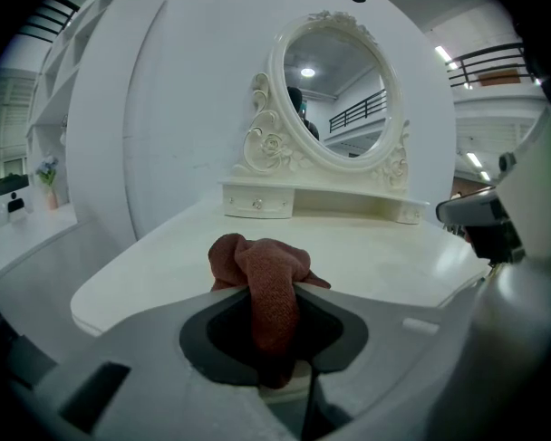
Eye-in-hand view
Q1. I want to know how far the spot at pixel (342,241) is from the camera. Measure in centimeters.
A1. Approximately 26.4 cm

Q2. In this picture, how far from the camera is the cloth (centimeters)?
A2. Approximately 9.6 cm

